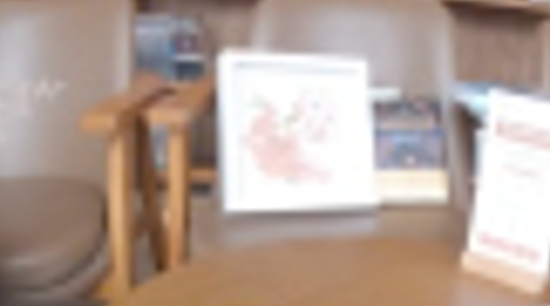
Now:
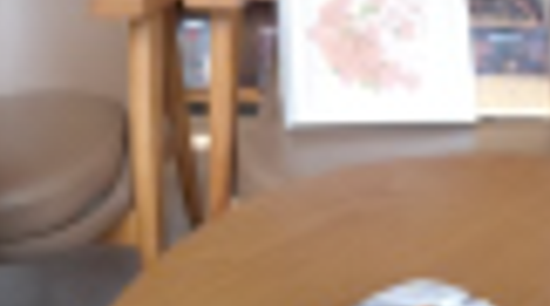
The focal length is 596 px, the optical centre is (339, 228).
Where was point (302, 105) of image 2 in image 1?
[235, 197]
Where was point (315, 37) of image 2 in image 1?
[247, 143]
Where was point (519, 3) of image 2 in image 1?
[420, 106]
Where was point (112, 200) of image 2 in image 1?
[94, 265]
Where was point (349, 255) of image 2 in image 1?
[230, 301]
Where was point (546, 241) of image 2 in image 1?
[362, 294]
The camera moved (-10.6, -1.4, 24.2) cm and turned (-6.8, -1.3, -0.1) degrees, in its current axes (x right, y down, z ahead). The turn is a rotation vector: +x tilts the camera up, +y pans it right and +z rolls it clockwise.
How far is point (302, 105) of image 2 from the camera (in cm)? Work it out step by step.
Match in image 1: (235, 197)
Lens distortion: small
With the camera's turn undone = (235, 197) rotated by (6.8, 1.3, 0.1) degrees = (248, 125)
Shift in x = 248 - 302 = -54 px
Pixels from centre = 248 - 339 = -91 px
Depth = (focal length * move right - pixels from centre * move ahead) / shift = (596 * (-10.6) - (-91) * 24.2) / (-54) = (-6317.6 - (-2202.2)) / (-54) = -4115.4 / (-54) = 76.2 cm
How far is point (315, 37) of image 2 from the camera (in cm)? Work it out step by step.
Match in image 1: (247, 143)
Lens distortion: too large to triangulate
Depth by eye ≈ 77.4 cm
